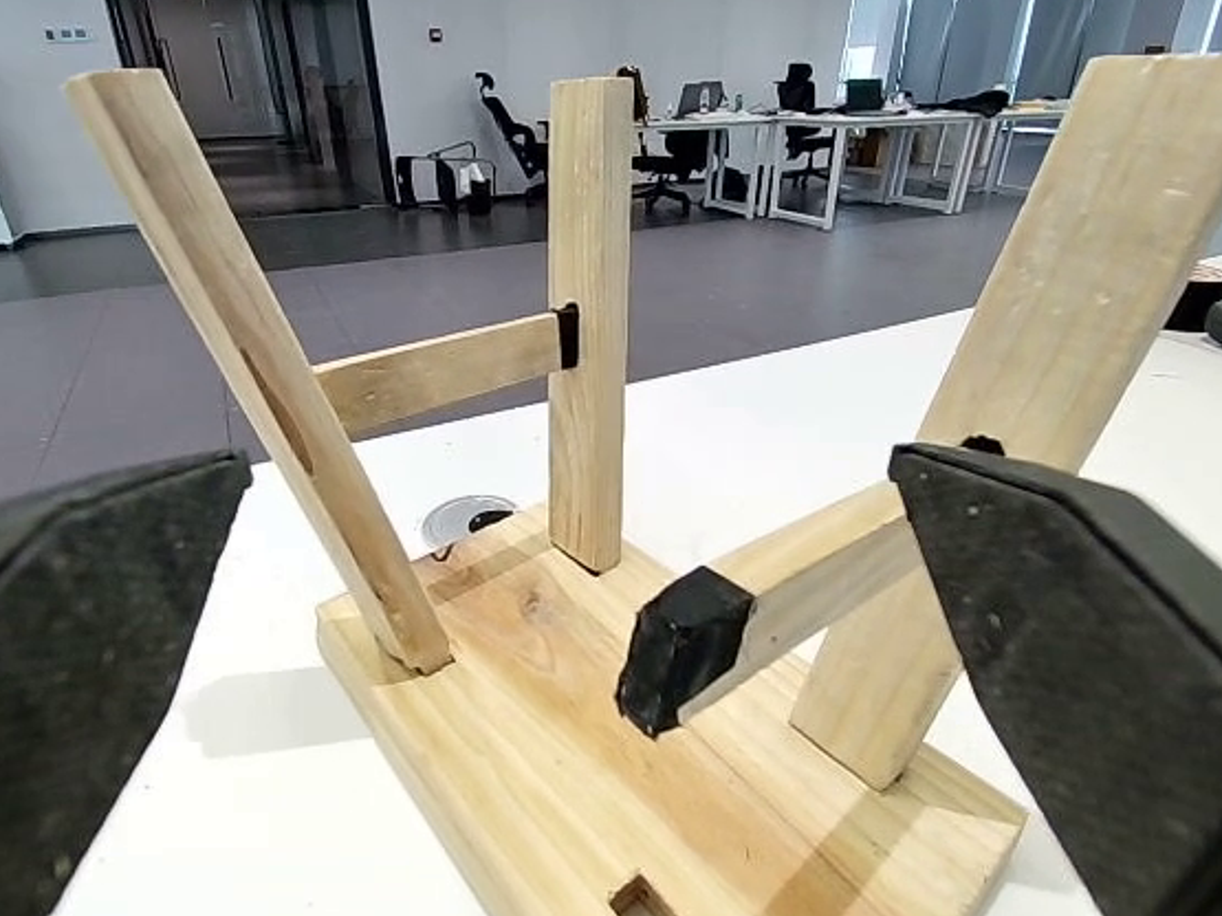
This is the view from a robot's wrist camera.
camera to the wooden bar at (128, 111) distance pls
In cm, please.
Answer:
16.8 cm
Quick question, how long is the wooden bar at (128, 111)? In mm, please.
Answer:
209 mm
